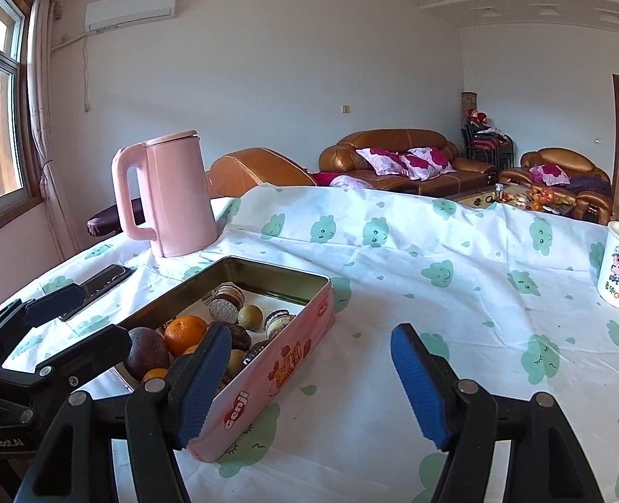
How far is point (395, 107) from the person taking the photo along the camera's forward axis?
3125 mm

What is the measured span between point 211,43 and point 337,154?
5.311ft

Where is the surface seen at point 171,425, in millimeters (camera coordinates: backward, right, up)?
(-60, -37, -47)

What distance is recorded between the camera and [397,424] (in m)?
0.173

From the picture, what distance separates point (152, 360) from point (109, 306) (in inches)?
7.96

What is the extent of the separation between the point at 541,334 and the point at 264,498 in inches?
11.13

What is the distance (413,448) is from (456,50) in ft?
17.123

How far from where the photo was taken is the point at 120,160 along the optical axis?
373mm

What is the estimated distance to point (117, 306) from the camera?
0.335 meters

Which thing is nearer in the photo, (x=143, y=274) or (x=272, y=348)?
(x=272, y=348)

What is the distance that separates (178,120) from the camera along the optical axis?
206.4cm

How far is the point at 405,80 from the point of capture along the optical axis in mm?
3073

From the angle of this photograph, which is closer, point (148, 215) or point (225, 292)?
point (225, 292)

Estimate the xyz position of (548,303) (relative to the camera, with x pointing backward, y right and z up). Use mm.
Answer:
(-256, 291, -63)

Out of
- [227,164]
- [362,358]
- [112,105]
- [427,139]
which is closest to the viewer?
[362,358]

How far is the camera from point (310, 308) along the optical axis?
0.803 feet

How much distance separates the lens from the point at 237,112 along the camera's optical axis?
230.5cm

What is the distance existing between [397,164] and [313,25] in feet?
5.748

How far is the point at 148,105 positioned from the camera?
74.11 inches

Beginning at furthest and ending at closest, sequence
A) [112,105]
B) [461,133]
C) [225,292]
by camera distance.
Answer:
1. [461,133]
2. [112,105]
3. [225,292]

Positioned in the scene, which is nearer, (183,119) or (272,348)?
(272,348)

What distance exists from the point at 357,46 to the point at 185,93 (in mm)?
1967

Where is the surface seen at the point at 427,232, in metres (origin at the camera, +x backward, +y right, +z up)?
(-0.431, 0.189, 0.030)
